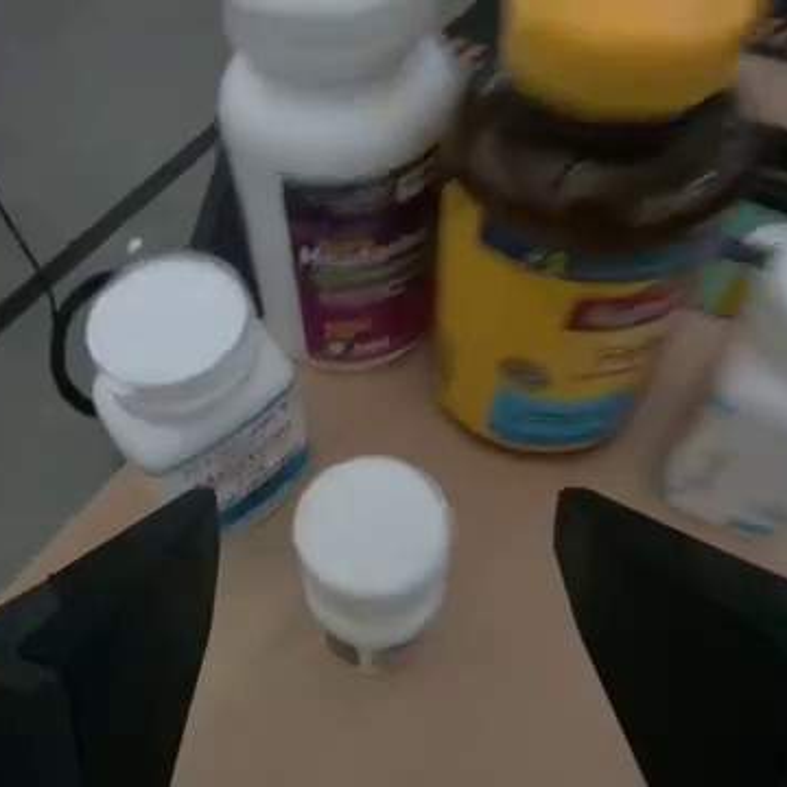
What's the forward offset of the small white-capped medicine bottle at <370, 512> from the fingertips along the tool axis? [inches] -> 1.5 inches
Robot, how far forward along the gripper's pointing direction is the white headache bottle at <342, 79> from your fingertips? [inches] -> 3.4 inches
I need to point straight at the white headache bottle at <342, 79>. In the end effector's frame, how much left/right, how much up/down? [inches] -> 0.3 inches to the left; 2.7 inches up
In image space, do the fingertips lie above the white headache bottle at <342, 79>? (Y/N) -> N
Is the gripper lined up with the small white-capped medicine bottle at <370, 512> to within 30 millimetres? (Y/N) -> Y
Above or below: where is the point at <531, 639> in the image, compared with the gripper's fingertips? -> below
